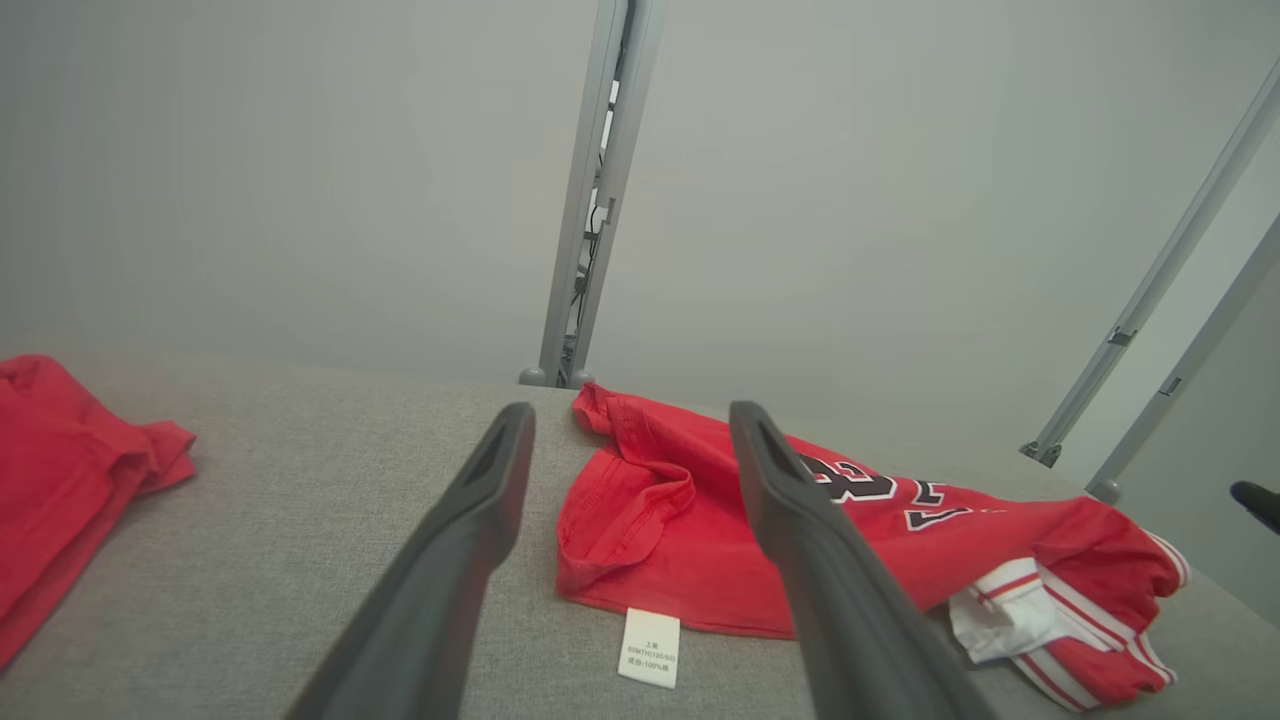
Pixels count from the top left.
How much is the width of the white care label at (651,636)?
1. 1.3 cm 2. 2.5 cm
2.
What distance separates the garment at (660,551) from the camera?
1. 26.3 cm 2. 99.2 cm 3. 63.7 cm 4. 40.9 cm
1.
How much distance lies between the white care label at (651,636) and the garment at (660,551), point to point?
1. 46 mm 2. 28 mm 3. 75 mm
1.
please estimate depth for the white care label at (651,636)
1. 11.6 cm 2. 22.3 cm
2.
